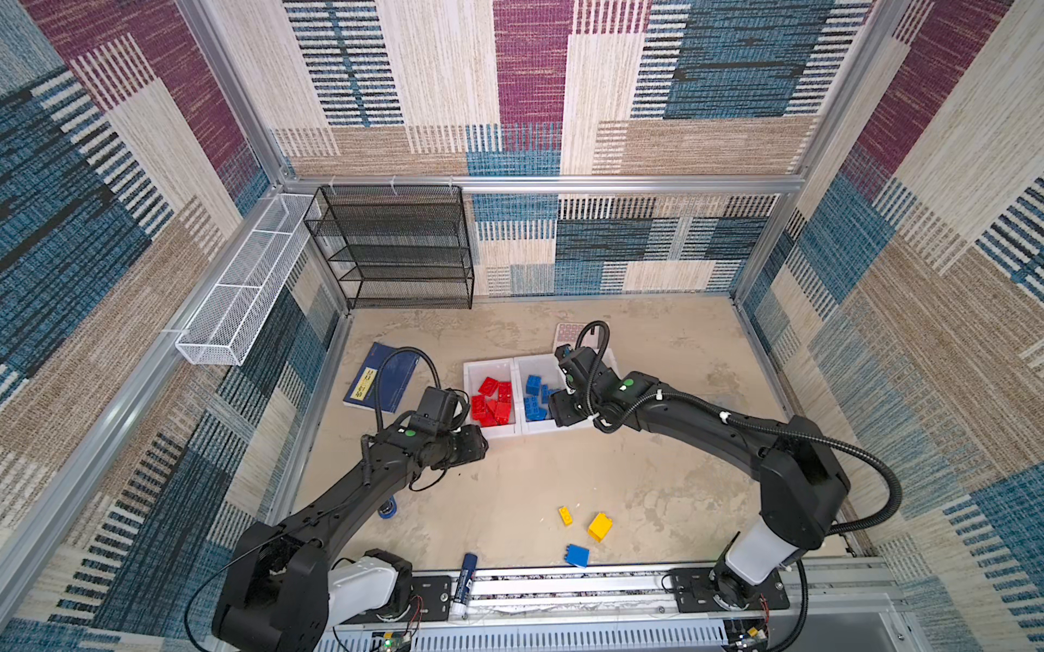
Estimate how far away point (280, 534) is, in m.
0.433
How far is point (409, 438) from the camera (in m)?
0.612
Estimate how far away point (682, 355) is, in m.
1.090
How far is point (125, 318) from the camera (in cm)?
58.4
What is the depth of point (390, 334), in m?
1.157
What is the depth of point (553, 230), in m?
1.101
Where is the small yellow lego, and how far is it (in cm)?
(566, 515), 82.5 cm
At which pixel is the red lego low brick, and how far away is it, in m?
(505, 396), 0.996 m
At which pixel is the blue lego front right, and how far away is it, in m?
(575, 554), 0.795 m
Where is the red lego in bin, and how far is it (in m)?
(487, 387), 1.009 m
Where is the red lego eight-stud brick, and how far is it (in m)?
(501, 413), 0.952 m
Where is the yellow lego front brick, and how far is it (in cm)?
(599, 528), 80.4 cm
